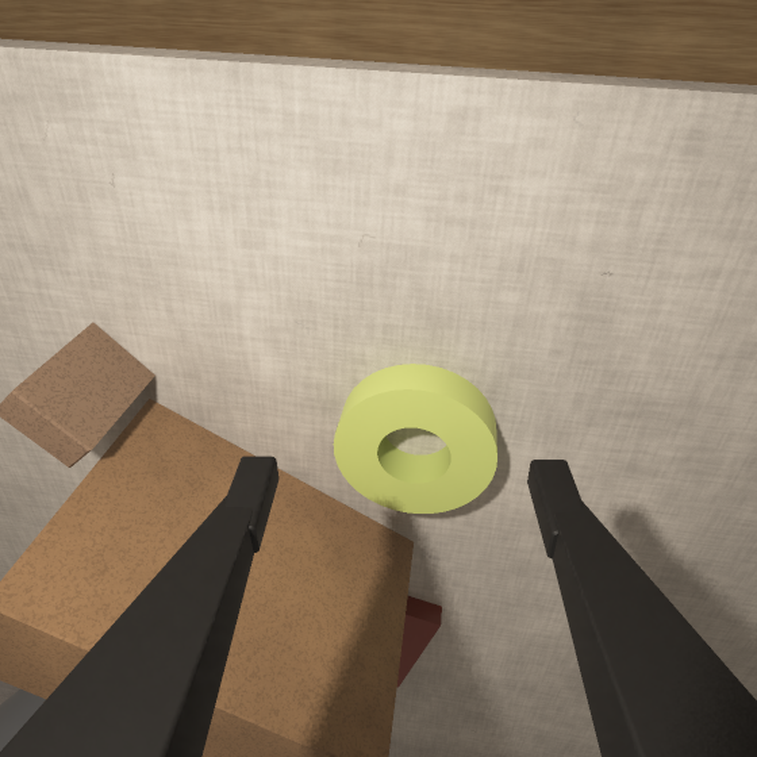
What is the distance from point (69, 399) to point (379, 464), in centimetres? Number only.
12.9
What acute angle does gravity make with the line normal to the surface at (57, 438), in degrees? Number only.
0
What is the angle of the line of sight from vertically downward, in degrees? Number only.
35
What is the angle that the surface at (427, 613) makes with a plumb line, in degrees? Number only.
1
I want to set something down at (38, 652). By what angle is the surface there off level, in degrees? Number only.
0
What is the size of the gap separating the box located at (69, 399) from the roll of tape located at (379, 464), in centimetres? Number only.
8.9
